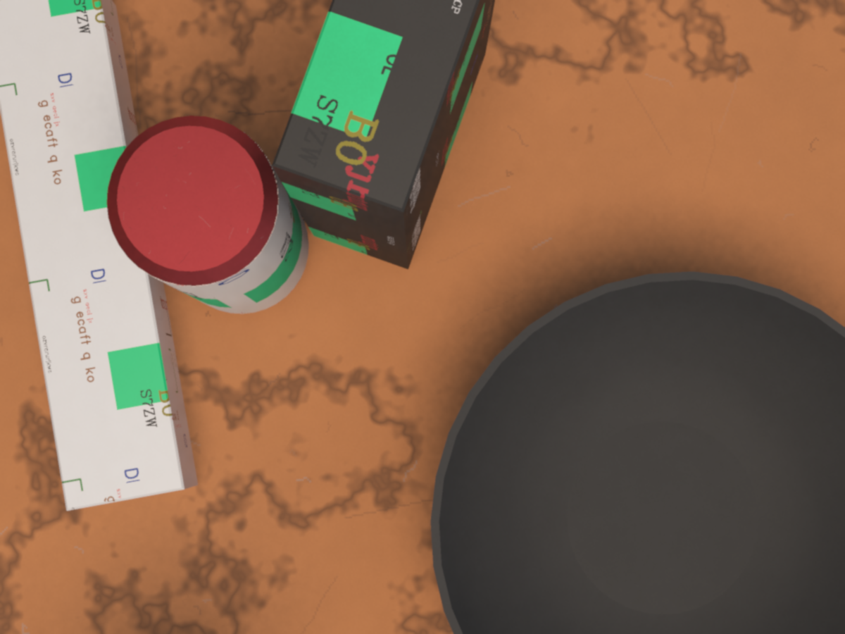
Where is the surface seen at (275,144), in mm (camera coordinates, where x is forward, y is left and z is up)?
(589, 59, 69)

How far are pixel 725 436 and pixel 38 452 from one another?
10.62 inches

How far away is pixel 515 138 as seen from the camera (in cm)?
58.9

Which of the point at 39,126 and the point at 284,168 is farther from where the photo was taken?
the point at 39,126

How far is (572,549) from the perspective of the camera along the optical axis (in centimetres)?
57.4

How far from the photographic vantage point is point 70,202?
55.2 centimetres

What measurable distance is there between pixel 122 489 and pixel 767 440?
9.72 inches

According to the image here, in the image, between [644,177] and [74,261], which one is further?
[644,177]

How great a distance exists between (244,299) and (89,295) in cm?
6.6

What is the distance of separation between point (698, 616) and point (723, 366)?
0.097 meters

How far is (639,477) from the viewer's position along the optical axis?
0.576 m

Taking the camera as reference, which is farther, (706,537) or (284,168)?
(706,537)

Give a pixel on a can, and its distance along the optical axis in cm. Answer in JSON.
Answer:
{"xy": [208, 215], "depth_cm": 45.2}

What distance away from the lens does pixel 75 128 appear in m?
0.554

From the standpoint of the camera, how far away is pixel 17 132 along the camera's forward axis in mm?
554

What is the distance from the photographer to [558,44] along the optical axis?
23.29 inches

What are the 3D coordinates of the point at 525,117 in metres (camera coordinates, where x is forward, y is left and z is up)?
(0.589, -0.041, 0.080)

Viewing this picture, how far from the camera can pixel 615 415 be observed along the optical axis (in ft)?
1.891
